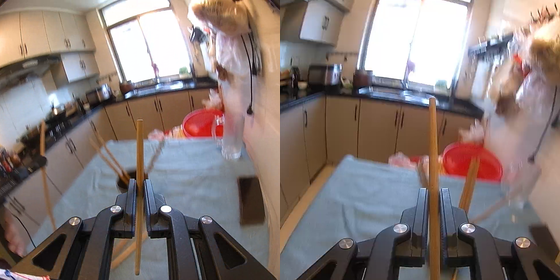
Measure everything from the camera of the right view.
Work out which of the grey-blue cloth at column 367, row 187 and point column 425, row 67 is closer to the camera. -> The grey-blue cloth at column 367, row 187, I think.
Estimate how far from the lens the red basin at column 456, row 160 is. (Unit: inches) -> The red basin at column 456, row 160 sits about 41.5 in away.
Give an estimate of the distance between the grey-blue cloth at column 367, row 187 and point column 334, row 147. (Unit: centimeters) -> Close to 131.9 cm.
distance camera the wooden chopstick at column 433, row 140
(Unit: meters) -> 0.150 m, roughly.
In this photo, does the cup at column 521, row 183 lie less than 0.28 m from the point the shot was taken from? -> no
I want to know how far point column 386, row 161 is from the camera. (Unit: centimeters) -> 165.8 cm.
